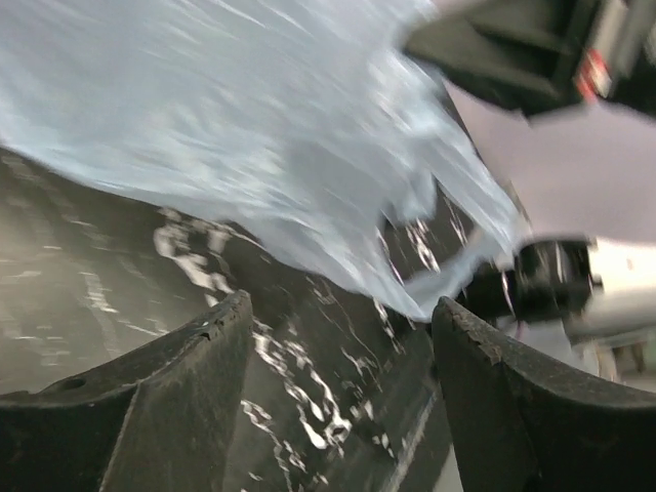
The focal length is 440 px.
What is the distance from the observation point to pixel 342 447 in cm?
35.9

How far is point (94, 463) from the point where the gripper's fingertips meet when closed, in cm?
9.7

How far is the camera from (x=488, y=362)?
3.48 inches

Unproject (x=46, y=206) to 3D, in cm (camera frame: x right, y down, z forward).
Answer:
(-16.1, -2.3, 25.9)

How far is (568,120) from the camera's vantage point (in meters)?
0.645

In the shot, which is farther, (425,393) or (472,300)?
(472,300)

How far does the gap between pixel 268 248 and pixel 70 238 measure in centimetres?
14.0

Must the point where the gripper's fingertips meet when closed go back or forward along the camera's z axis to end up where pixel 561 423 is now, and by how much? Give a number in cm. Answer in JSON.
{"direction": "back", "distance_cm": 9.1}

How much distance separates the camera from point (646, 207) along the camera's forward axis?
2.130 feet

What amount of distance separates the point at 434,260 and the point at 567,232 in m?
0.354

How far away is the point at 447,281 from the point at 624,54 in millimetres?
351

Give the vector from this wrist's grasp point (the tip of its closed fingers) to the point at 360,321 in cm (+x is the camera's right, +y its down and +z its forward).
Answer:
(2.6, 5.1, 26.2)

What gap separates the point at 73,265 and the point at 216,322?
0.190 metres

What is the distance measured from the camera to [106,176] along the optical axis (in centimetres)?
26.9

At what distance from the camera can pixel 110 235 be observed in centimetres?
27.9

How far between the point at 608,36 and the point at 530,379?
200mm

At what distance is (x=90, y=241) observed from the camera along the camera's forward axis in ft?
0.889

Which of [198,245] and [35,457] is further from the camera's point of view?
[198,245]

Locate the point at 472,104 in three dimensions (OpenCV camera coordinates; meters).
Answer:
(0.228, -0.224, 0.689)

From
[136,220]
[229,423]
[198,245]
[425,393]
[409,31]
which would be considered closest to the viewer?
[229,423]

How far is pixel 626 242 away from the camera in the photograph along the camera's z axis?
2.264 feet

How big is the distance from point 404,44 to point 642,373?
3.212 m

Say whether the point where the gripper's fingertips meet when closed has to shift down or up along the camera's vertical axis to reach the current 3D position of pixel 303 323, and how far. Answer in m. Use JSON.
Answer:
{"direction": "down", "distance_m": 0.044}

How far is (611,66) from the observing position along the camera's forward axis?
0.663 ft

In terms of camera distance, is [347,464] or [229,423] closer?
[229,423]

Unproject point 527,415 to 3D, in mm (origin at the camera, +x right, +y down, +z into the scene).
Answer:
(32, 27, 69)

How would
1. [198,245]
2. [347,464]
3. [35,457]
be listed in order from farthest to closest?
[347,464], [198,245], [35,457]
